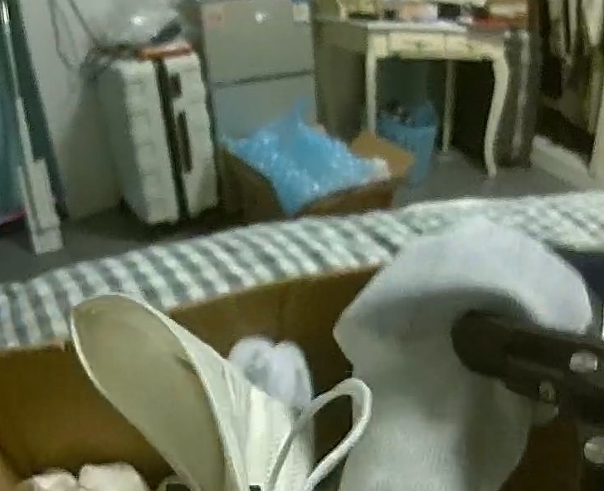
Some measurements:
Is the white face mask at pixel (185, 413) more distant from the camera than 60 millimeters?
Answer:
yep
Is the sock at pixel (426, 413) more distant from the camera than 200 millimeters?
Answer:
nope
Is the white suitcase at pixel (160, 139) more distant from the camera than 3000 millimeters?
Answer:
nope
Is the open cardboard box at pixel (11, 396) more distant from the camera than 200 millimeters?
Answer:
nope
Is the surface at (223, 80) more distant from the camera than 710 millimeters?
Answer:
yep
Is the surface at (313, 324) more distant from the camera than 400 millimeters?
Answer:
nope
